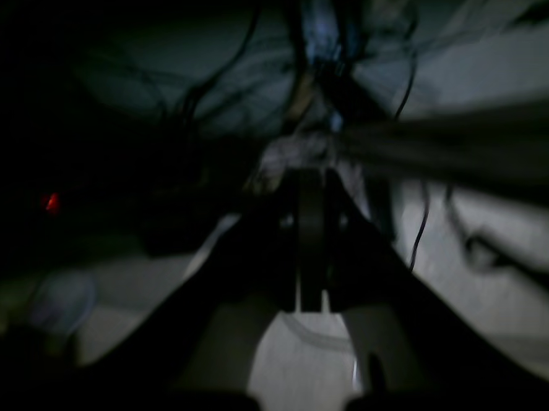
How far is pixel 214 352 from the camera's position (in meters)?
0.068

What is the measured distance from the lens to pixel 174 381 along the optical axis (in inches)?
2.12

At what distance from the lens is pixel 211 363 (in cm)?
6.7

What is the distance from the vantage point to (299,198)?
3.86 inches

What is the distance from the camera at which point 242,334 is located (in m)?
0.082

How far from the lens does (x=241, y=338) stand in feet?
0.267

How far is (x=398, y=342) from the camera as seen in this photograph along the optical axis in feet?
0.207

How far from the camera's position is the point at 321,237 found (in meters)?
0.094

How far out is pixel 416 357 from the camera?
0.057m
